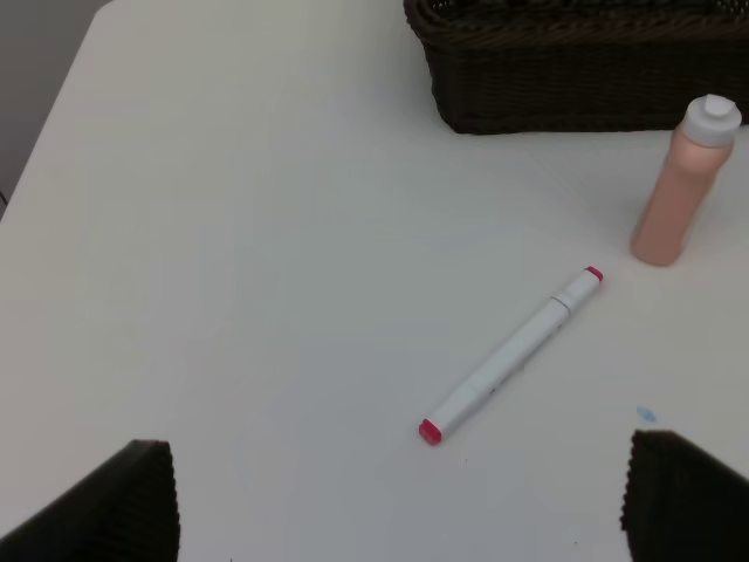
Question: Robot: what's my move to the dark brown woven basket at (562, 70) in my own frame, on all axes?
A: right 112 millimetres; down 24 millimetres; forward 362 millimetres B: right 112 millimetres; up 24 millimetres; forward 362 millimetres C: left 112 millimetres; down 24 millimetres; forward 362 millimetres D: left 112 millimetres; up 24 millimetres; forward 362 millimetres
Answer: B

Question: Is the white red-ended marker at (514, 355) leftwards compared to the claw?
A: No B: Yes
Answer: A

Question: how far do I still have to push forward to be even with the white red-ended marker at (514, 355)
A: 146 millimetres B: 236 millimetres
Answer: B

